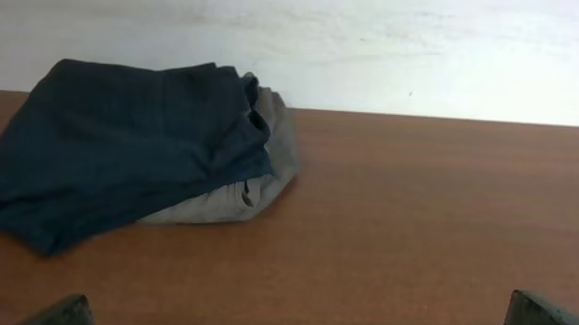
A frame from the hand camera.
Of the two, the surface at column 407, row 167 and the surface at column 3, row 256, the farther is the surface at column 407, row 167.
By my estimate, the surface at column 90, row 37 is 23.1 inches from the camera.
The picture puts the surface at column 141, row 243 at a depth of 14.3 inches.
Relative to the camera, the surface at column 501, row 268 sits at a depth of 13.9 inches.
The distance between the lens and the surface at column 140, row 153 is 15.2 inches.
